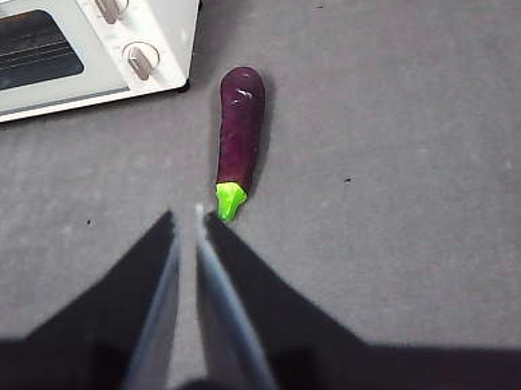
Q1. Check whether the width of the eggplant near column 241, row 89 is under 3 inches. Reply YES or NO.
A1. YES.

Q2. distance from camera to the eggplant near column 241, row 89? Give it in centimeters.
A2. 57.3

